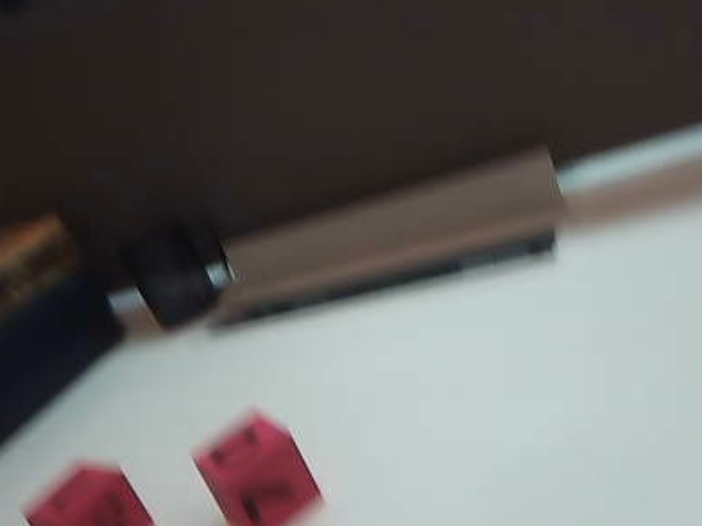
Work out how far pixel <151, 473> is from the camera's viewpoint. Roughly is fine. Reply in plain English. The depth is 631 mm.
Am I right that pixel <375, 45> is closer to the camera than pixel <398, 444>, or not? nope
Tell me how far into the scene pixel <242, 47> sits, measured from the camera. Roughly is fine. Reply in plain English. 810 mm from the camera.
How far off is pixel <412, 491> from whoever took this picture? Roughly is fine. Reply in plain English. It's roughly 476 mm from the lens.
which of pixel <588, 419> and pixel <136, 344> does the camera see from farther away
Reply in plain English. Pixel <136, 344> is further away.
